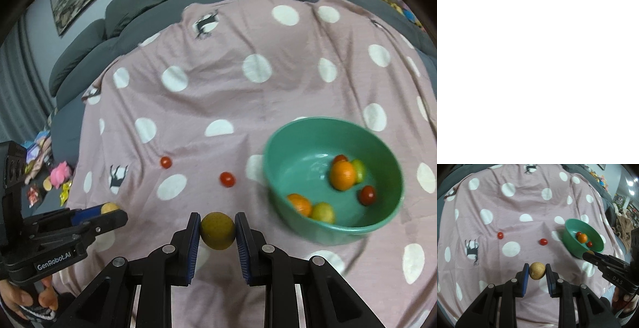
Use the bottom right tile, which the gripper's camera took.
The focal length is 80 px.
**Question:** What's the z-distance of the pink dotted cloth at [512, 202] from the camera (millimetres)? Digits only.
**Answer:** 301

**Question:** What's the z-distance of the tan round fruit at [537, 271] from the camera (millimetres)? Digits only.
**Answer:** 105

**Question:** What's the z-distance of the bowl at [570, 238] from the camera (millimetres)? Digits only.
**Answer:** 241

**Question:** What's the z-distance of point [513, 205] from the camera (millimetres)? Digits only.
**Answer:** 315

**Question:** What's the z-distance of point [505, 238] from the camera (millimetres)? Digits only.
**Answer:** 300

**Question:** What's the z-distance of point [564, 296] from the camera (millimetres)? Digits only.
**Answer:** 56

